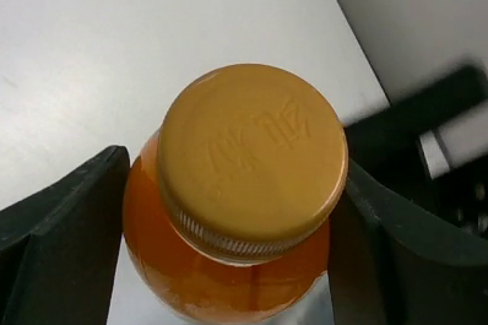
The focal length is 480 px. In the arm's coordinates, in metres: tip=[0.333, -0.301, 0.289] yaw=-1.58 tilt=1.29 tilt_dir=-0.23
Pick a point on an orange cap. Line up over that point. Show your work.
Orange cap: pixel (253, 160)
Going straight down, the gripper lands at: (3, 223)
Gap right in the image ≈ -0.028 m (as if seen from straight overhead; perspective puts the point's pixel right of the landing spot)
Gap up in the image ≈ -0.013 m (as if seen from straight overhead; perspective puts the point's pixel above the landing spot)
Image right, in the arm's axes = (cos(yaw), sin(yaw)) = (cos(-1.58), sin(-1.58)) = (-0.009, -1.000)
Image up, in the arm's axes = (-sin(yaw), cos(yaw)) = (1.000, -0.009)
Move = gap right * image right + gap up * image up = -0.028 * (-0.009, -1.000) + (-0.013) * (1.000, -0.009) = (-0.013, 0.028) m
Target = tip + move = (0.333, -0.301) + (-0.013, 0.028) = (0.320, -0.273) m
Distance to move = sqrt((-0.013)^2 + 0.028^2) = 0.031 m
Already lined up (within 0.02 m)? 0.031 >= 0.02, so no
